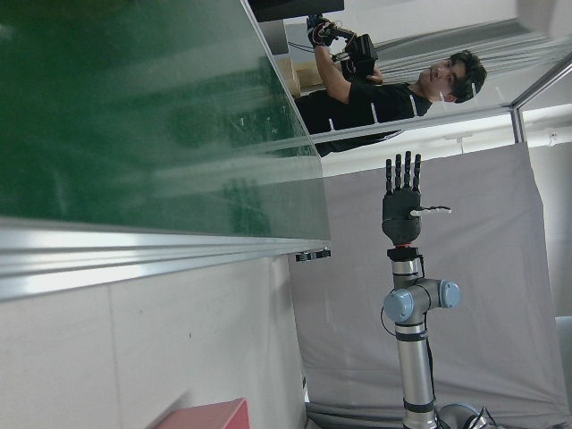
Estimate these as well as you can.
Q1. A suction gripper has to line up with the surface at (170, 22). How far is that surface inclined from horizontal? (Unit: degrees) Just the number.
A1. 0

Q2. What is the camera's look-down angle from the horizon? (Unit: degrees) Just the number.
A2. 9

